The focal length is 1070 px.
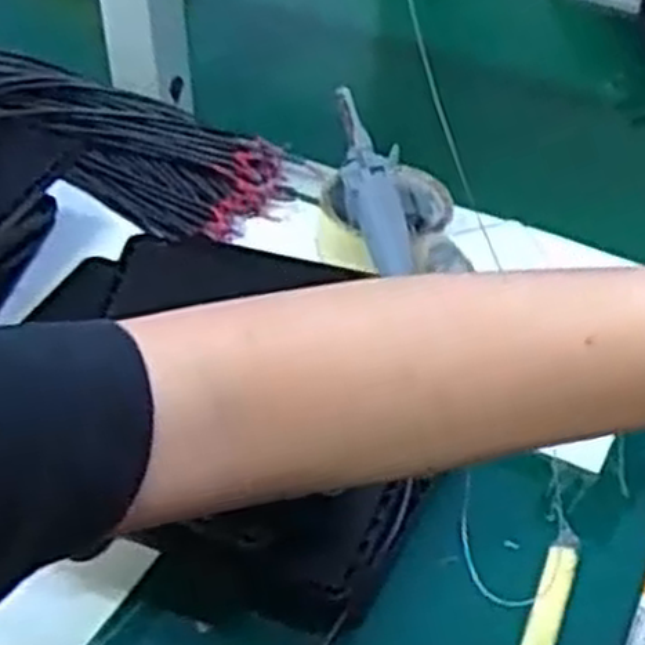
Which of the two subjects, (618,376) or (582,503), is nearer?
(618,376)

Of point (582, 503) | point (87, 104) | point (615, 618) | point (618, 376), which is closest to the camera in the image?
point (618, 376)

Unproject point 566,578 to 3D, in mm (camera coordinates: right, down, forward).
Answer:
(122, 128, 517)

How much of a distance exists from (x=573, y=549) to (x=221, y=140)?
1.264 ft

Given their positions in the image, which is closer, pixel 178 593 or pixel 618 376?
pixel 618 376

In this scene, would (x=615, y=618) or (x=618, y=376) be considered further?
(x=615, y=618)

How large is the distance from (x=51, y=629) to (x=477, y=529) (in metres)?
0.212

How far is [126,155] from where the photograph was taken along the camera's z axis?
0.756 metres

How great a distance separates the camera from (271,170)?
2.479 feet

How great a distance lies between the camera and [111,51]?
1071mm

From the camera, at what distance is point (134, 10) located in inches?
41.11

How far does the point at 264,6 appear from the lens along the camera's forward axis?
1244 millimetres

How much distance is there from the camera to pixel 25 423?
293 millimetres

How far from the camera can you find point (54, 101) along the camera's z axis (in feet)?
2.606

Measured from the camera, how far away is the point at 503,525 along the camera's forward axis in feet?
1.799

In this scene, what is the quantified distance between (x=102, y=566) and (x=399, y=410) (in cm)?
27.3

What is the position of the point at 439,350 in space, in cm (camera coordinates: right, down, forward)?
(3.4, 0.8, 30.4)

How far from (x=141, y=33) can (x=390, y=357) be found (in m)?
0.820

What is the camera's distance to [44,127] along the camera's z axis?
2.548 feet

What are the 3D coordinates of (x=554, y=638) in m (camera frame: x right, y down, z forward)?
(0.111, 0.151, 0.493)

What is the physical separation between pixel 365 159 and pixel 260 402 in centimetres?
38.2

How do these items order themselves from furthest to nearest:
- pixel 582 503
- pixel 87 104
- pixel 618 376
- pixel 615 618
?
pixel 87 104 → pixel 582 503 → pixel 615 618 → pixel 618 376

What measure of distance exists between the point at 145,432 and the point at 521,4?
103.0 cm
